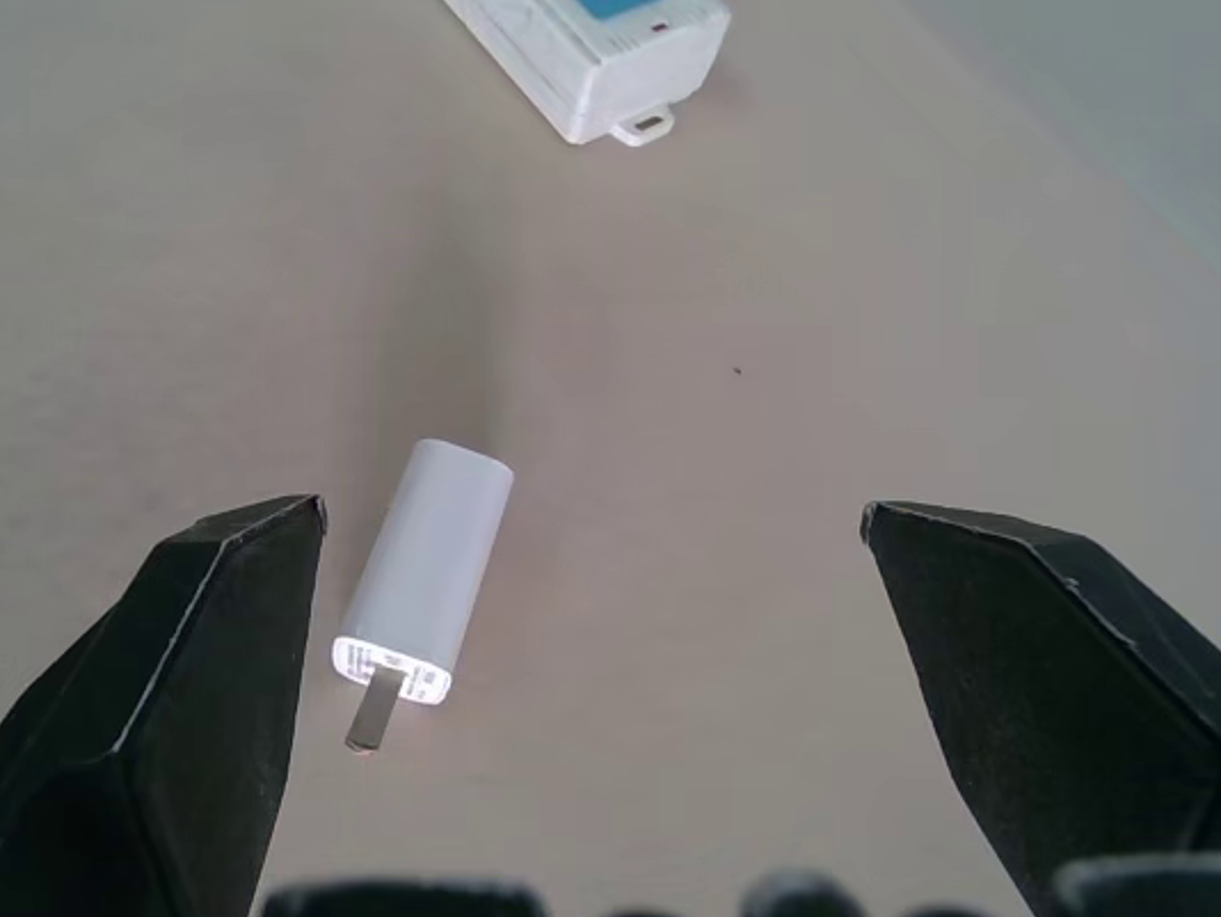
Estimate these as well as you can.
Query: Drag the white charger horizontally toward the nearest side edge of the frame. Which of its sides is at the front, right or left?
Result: left
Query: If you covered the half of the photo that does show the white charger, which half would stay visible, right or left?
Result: right
